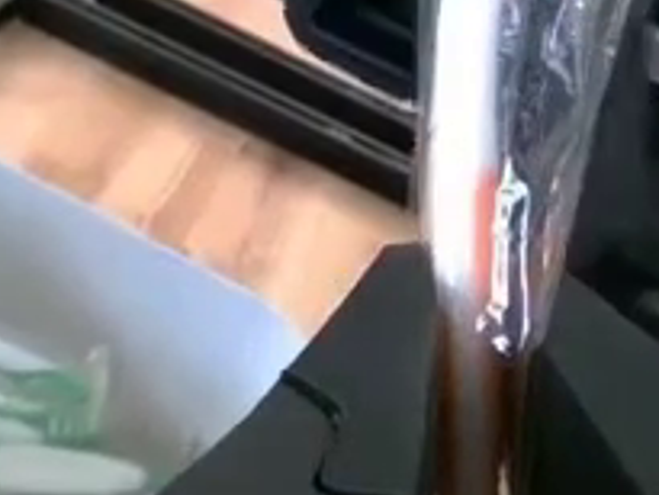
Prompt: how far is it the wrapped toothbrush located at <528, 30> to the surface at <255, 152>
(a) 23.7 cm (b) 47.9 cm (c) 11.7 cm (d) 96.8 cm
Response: (b)

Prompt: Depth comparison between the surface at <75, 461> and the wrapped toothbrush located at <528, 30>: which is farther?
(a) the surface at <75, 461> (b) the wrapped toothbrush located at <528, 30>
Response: (a)

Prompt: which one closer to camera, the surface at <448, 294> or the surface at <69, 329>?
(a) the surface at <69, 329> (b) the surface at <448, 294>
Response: (b)

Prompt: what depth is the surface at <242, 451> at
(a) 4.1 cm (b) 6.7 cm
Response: (b)

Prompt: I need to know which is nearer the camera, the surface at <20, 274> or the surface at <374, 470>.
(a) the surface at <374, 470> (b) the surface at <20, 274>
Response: (a)

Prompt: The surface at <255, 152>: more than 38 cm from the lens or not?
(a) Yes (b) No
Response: (a)

